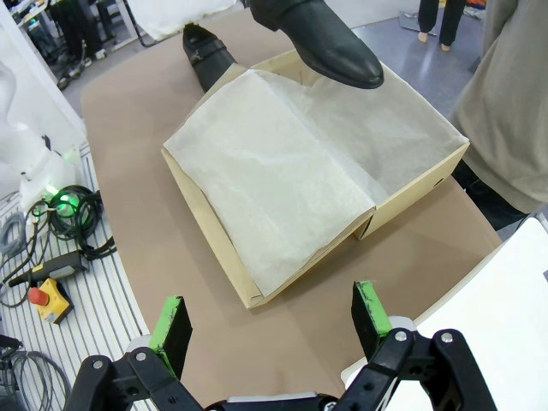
How far does point column 145, row 360 lie from the point of view of this shot? A rough figure will do.
0.09 m.
Estimate how far from the lens point column 277, row 130 is. A rough figure will do.
0.46 m.
what's the gap in depth from point column 499, row 212 to point column 451, row 93
A rough figure will do.
1.18 m.
